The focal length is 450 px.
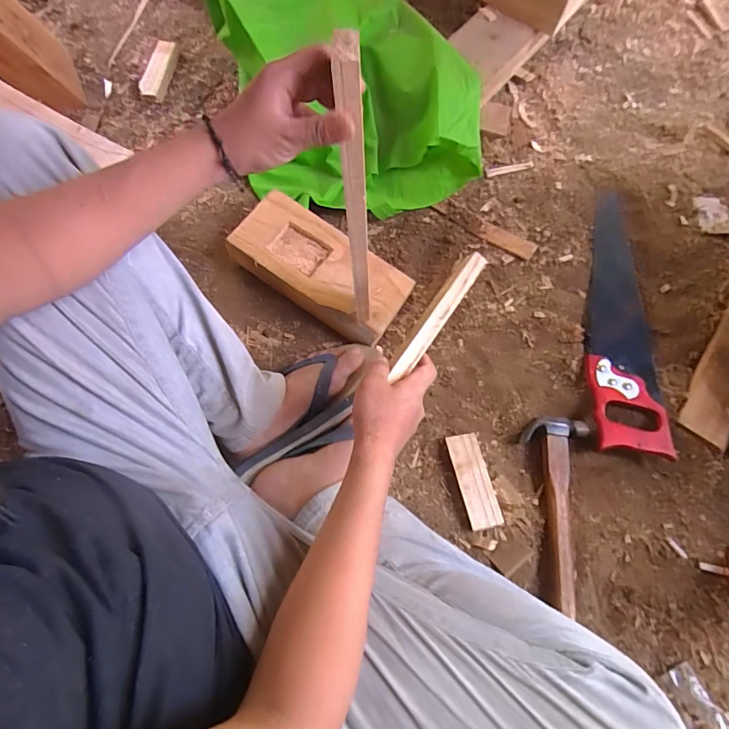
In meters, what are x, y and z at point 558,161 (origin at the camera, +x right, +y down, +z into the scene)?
(0.343, -0.363, 0.820)

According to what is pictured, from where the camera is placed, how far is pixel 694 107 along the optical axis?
906mm

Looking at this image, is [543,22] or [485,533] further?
[543,22]

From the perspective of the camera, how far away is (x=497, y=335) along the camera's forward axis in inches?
27.18

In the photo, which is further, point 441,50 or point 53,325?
point 441,50

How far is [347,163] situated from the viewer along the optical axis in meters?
0.371

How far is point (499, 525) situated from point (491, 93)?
73.3 centimetres

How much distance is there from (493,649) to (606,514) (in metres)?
0.320

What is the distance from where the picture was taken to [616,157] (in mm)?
834

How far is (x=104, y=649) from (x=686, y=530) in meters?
0.660

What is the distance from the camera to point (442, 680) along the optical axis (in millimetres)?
360

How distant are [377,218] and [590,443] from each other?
471 mm

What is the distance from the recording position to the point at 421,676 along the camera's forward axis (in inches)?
14.29

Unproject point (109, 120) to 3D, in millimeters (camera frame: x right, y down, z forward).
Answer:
(-454, -433, 782)

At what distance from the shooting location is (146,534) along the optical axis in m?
0.304

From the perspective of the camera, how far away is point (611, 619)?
0.564 meters

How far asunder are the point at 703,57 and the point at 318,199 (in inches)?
34.71

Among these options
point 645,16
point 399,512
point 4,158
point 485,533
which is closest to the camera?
point 4,158

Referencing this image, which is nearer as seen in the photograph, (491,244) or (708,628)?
(708,628)

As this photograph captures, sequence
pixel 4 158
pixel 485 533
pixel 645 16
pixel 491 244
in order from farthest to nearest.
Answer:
pixel 645 16
pixel 491 244
pixel 485 533
pixel 4 158

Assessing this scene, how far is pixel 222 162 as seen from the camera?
1.146 ft

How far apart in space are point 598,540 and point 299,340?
0.488 meters

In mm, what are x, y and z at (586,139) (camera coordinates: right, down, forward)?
(408, -417, 850)
